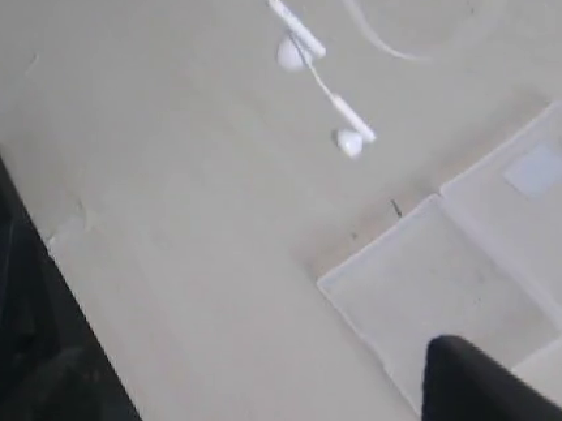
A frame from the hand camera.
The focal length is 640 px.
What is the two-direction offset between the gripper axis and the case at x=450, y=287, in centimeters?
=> It's 12.1 cm to the right and 10.4 cm down.
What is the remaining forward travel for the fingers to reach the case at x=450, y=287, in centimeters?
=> Roughly 24.4 cm.
